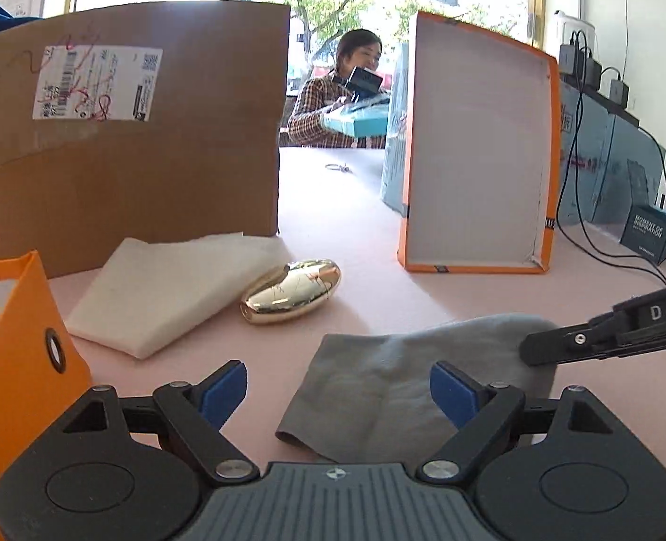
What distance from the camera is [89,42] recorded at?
22.8 centimetres

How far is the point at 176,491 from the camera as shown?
0.050 meters

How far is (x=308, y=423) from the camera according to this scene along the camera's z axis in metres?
0.198

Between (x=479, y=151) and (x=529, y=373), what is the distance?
0.299m

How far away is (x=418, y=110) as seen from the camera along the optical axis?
34.8 centimetres

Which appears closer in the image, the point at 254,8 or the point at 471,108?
the point at 254,8

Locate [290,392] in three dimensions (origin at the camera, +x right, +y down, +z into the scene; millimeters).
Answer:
(-30, 84, 233)

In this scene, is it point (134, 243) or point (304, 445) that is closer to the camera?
point (304, 445)

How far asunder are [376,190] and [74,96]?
1.790 ft

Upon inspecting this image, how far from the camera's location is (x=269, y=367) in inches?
9.96

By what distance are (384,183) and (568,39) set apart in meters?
2.230

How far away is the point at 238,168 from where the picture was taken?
14.93 inches

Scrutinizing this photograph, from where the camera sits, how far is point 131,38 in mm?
250

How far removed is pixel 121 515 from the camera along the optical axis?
0.132ft

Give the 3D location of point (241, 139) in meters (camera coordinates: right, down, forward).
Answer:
(-0.101, -0.144, 0.363)

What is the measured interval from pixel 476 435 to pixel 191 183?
0.370 m

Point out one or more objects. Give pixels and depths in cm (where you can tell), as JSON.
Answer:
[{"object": "small dark box", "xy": [649, 231]}, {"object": "upright orange box lid", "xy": [477, 145], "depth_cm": 37.8}, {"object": "folded white cloth", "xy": [165, 285], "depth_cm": 27.9}, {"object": "person", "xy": [340, 101]}, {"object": "grey cloth", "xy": [396, 379]}, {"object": "shiny gold oval case", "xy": [291, 292], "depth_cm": 29.9}]

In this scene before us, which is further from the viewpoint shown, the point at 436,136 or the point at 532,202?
the point at 532,202
